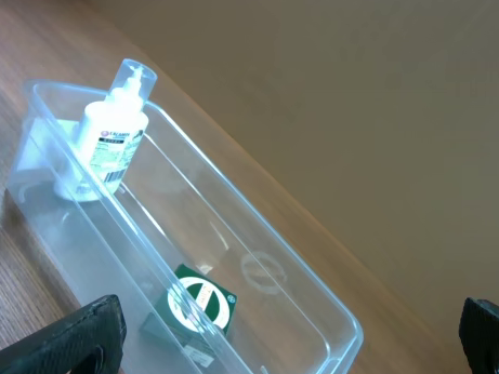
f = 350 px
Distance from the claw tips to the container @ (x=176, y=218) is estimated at 31.6 cm.
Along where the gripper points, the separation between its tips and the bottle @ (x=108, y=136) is 22.2 cm.
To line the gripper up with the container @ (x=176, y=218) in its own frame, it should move 13.8 cm to the left and 12.0 cm down.
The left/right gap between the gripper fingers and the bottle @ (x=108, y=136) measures 17.0 cm to the left.
